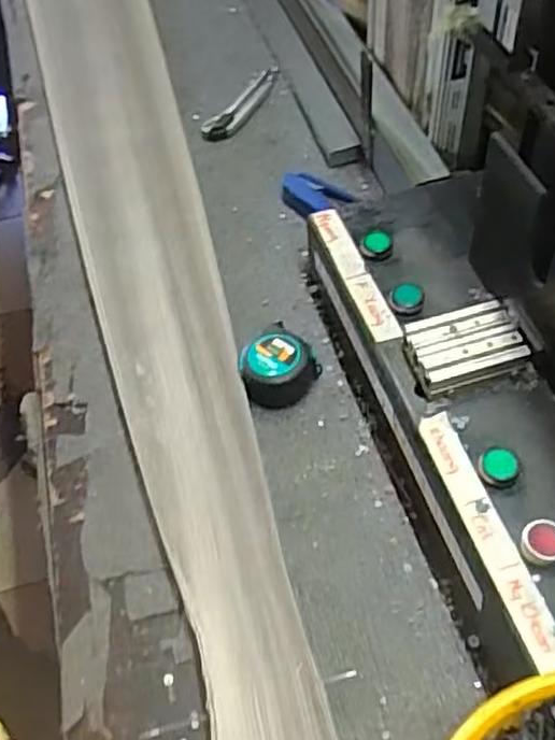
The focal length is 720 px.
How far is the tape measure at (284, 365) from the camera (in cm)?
65.7
